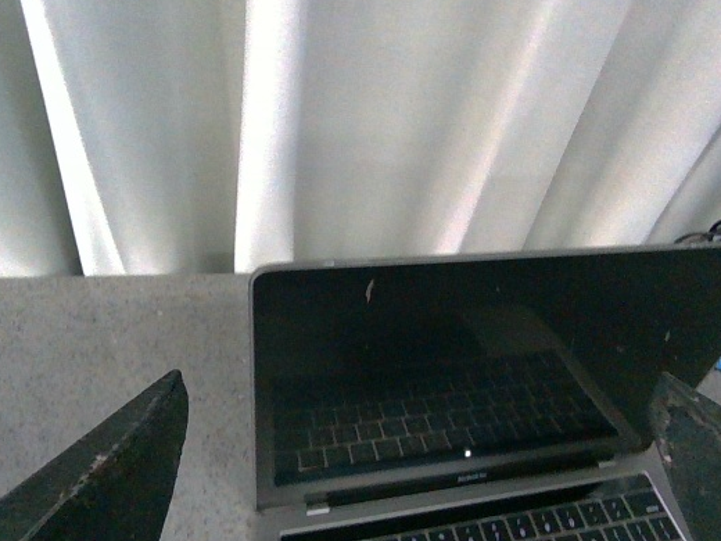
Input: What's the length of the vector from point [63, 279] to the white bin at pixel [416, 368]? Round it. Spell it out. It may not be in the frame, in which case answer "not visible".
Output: not visible
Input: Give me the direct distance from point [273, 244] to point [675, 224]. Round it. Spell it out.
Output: Forty-four centimetres
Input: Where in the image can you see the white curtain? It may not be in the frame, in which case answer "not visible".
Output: [376, 89]
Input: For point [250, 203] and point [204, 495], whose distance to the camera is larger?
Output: Point [250, 203]
